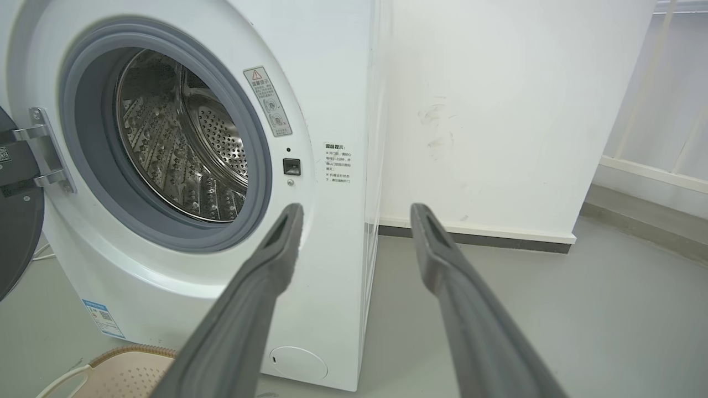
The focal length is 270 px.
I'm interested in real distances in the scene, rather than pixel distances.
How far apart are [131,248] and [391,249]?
0.736 meters

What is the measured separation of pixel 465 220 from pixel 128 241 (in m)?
0.933

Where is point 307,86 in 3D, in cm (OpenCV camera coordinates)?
(-4.7, -11.6, 28.7)

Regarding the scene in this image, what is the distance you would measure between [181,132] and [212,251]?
1.521 feet

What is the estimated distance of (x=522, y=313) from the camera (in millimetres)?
720

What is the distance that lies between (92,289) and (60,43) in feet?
1.502

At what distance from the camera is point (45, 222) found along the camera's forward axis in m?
0.462

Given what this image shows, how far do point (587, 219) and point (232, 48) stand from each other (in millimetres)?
1451

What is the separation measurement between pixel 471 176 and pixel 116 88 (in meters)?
0.909

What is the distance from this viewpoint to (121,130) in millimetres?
478

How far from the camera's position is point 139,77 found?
513 millimetres

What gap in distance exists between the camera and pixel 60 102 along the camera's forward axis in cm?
37.4

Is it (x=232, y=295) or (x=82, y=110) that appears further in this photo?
(x=82, y=110)

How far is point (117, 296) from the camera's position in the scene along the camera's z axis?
20.55 inches

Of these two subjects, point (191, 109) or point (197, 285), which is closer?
point (197, 285)

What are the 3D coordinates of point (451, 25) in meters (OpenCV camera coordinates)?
(0.270, -0.466, 0.730)

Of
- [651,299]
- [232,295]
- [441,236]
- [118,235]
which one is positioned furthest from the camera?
[651,299]

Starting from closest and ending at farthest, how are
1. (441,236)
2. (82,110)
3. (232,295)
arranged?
(232,295)
(441,236)
(82,110)

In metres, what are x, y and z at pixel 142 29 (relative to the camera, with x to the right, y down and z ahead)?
(-0.243, -0.195, 0.307)

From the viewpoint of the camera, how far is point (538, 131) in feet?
2.610

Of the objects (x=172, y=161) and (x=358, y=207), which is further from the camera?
(x=172, y=161)

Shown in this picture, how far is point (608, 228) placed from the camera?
1083mm

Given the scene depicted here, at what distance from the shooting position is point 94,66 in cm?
35.7
